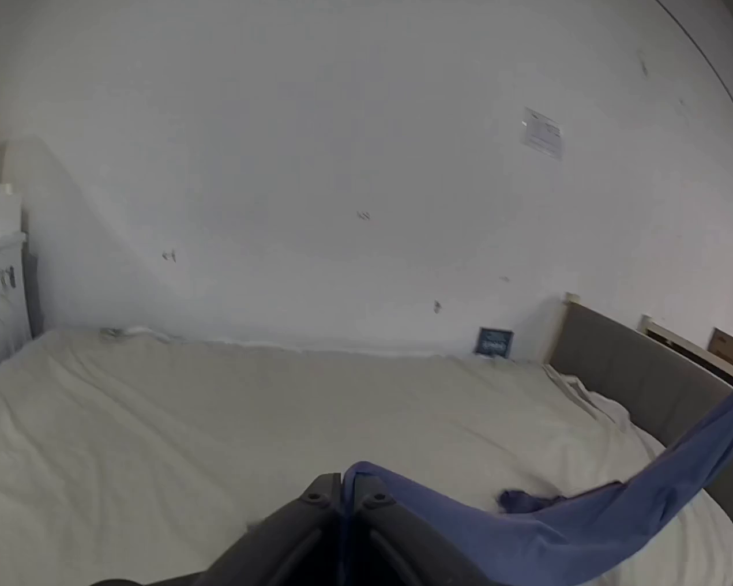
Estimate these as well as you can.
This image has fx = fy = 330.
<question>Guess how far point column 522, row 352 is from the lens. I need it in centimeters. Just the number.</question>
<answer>136.8</answer>
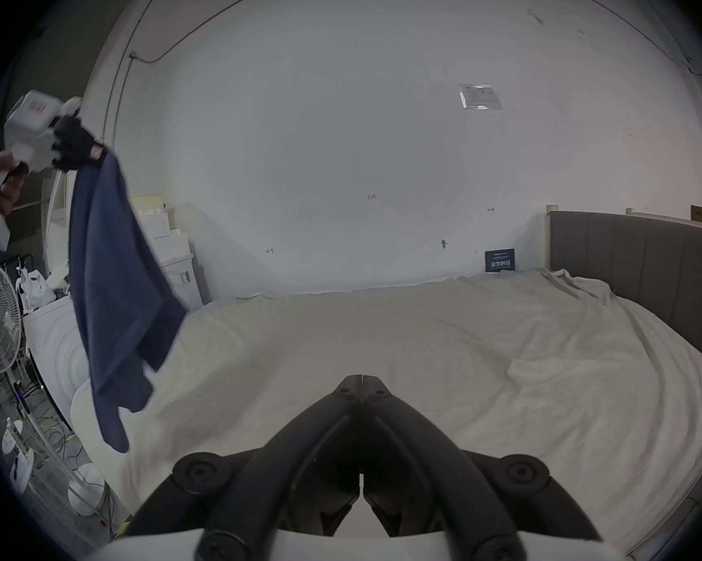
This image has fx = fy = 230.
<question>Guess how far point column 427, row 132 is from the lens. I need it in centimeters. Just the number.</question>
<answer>97.9</answer>
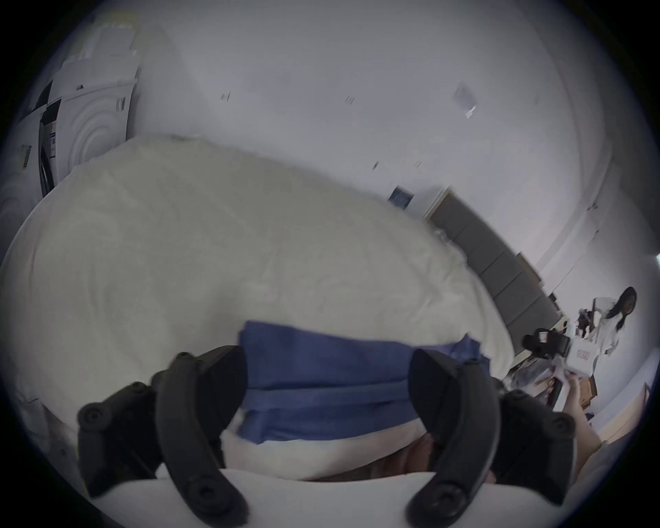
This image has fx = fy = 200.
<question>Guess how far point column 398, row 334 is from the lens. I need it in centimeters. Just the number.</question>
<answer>43.3</answer>
